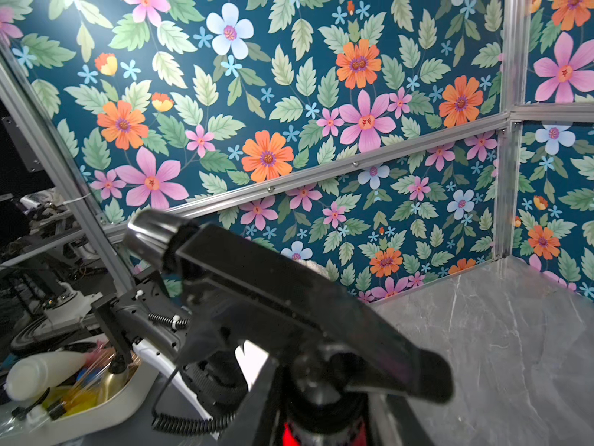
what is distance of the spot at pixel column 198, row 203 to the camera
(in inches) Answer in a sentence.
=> The image puts the spot at pixel column 198, row 203 at a depth of 22.9 inches.
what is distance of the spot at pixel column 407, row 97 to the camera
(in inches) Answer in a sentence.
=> The image puts the spot at pixel column 407, row 97 at a depth of 22.2 inches.
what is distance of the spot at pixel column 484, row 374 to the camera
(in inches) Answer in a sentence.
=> The image puts the spot at pixel column 484, row 374 at a depth of 18.2 inches.
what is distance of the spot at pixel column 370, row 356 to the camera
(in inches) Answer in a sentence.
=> The image puts the spot at pixel column 370, row 356 at a depth of 2.5 inches.
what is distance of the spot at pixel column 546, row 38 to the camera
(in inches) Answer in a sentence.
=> The image puts the spot at pixel column 546, row 38 at a depth of 19.0 inches.
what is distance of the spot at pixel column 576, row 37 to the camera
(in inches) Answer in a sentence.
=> The image puts the spot at pixel column 576, row 37 at a depth of 16.9 inches.
